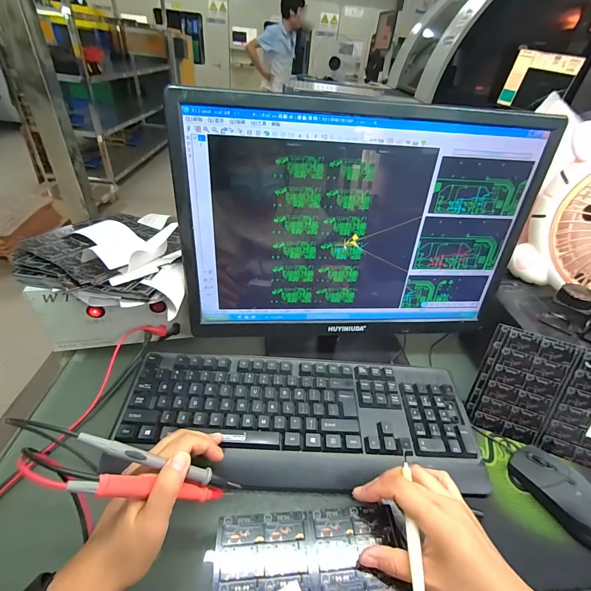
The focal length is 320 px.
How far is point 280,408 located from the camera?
0.398 m

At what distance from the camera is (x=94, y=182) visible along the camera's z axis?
87.19 inches

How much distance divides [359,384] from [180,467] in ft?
0.825

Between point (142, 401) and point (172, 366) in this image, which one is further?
point (172, 366)

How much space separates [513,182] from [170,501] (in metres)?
0.495

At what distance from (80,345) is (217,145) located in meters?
0.545

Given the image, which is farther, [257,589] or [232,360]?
[232,360]

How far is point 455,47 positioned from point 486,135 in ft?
6.893

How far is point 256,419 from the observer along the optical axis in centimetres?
38.7

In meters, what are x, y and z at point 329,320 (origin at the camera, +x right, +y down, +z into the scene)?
(0.048, 0.037, 0.459)

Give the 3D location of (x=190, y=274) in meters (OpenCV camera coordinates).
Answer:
(-0.132, -0.027, 0.403)

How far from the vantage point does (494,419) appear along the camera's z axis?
17.06 inches

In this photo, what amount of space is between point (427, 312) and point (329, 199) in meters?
0.228

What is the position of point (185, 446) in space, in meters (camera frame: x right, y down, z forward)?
(-0.099, 0.136, 0.287)

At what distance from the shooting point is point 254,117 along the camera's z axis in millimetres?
328

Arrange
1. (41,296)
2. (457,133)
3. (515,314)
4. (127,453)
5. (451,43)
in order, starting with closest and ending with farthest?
(127,453) < (457,133) < (41,296) < (515,314) < (451,43)

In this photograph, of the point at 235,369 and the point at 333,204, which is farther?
the point at 235,369

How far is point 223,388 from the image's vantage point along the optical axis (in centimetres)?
41.0

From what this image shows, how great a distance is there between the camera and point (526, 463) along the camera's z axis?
387mm

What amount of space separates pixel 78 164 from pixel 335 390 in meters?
0.495

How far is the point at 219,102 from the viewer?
314 mm

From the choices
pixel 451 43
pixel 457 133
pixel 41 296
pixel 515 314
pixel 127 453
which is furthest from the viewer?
pixel 451 43

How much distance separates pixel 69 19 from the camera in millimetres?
1839
